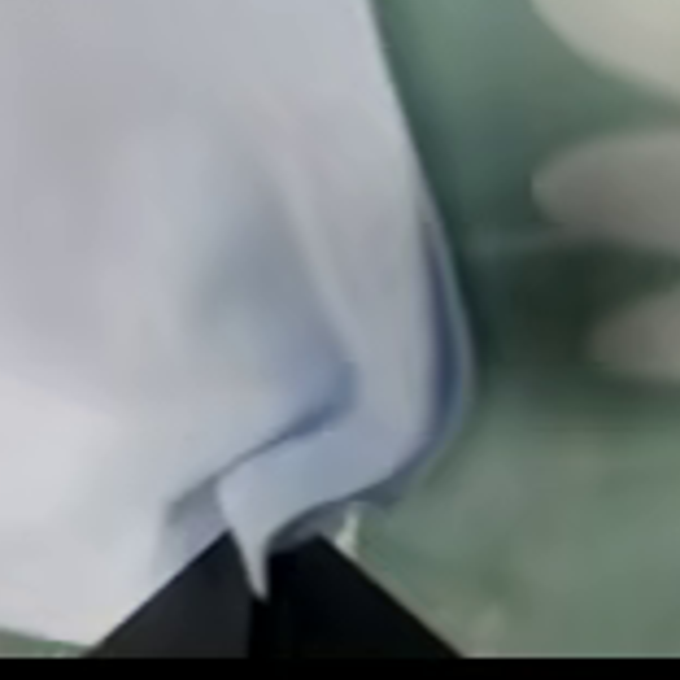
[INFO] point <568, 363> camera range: 141 mm
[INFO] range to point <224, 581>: 155 mm
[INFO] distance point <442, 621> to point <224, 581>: 55 mm
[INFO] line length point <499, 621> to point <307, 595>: 50 mm
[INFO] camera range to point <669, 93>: 107 mm
